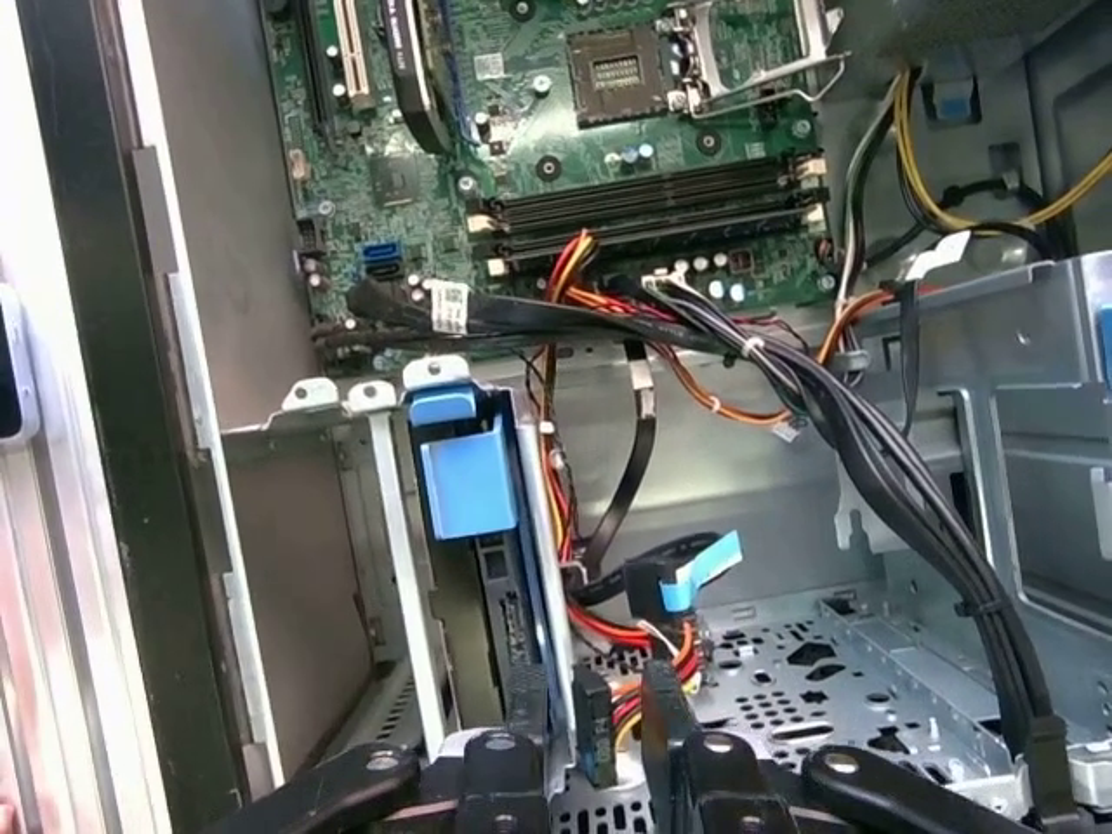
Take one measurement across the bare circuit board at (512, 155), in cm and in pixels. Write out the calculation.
True span ≈ 24.3 cm
Endpoints: (288, 163), (818, 146)
Span in pixels = sqrt((818 - 288)^2 + (163 - 146)^2) = 530 px
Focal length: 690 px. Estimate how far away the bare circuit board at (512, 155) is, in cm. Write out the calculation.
Depth = focal length * true span / span in pixels = 690 * 24.3 / 530 = 31.6 cm
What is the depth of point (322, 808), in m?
0.09
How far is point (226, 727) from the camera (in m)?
0.17
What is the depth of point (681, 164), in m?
0.32
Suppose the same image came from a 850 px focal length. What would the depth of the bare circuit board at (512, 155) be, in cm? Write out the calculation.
Depth = focal length * true span / span in pixels = 850 * 24.3 / 530 = 39.0 cm
